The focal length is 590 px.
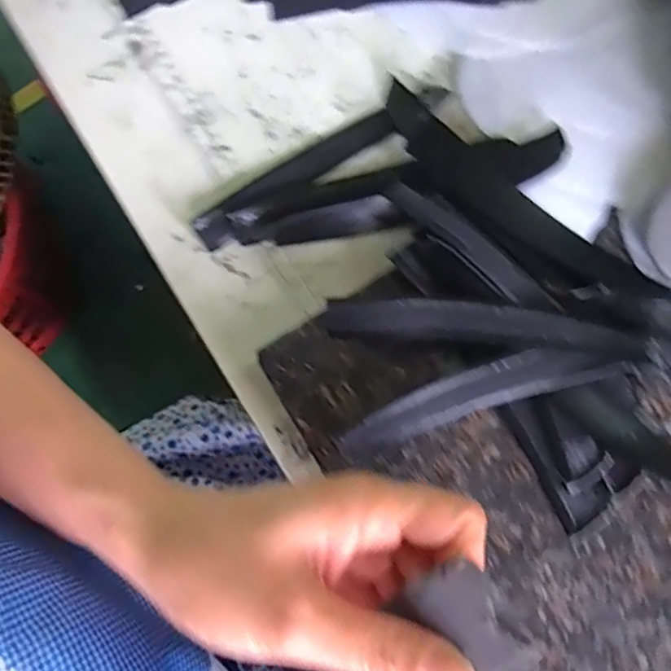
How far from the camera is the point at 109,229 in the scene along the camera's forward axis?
1.053 metres

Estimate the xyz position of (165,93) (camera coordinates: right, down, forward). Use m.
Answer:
(-0.107, -0.153, 0.371)

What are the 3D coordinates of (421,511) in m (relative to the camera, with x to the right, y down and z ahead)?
(0.031, 0.063, 0.209)

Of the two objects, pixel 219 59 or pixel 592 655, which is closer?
pixel 592 655

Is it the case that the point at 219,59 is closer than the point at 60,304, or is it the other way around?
the point at 219,59

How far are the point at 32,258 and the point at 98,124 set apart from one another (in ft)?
2.372

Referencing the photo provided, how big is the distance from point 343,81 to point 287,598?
0.300 meters

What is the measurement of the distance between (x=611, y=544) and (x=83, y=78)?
0.408 m

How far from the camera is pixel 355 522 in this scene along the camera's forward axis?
8.11 inches

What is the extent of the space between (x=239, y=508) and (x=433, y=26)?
306 millimetres

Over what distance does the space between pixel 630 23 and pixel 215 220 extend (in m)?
0.257

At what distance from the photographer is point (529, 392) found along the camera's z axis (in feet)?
0.927

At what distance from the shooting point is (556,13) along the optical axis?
342mm

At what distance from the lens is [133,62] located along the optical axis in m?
0.378

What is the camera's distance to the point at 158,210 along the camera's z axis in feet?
1.174

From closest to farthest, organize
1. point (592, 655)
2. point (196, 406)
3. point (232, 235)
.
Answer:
point (592, 655) → point (232, 235) → point (196, 406)

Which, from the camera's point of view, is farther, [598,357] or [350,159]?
[350,159]

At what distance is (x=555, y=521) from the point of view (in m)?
0.283

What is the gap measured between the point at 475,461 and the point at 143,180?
0.838 feet

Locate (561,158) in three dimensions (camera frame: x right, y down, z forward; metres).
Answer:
(0.117, -0.092, 0.305)

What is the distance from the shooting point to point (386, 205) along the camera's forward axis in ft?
1.083

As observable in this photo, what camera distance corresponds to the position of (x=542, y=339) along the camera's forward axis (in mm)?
281

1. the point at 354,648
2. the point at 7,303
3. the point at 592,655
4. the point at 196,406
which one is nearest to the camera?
the point at 354,648
